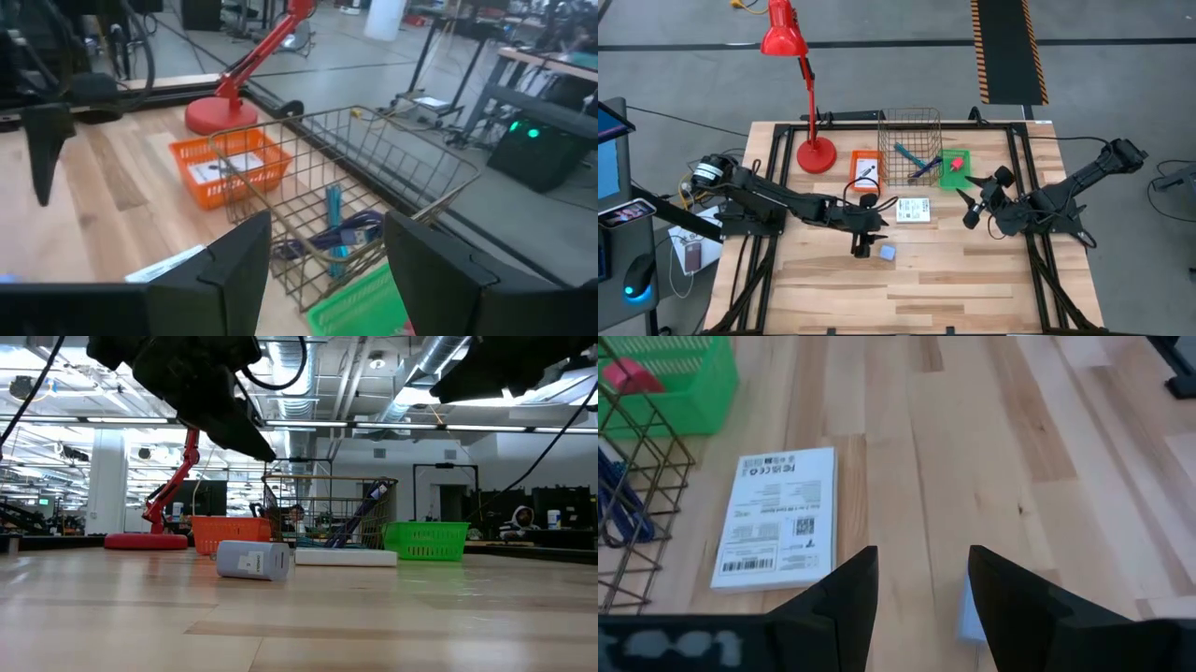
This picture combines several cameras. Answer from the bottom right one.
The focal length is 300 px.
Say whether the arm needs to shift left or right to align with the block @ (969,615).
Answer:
right
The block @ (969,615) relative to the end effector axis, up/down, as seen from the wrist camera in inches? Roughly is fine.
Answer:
down 3
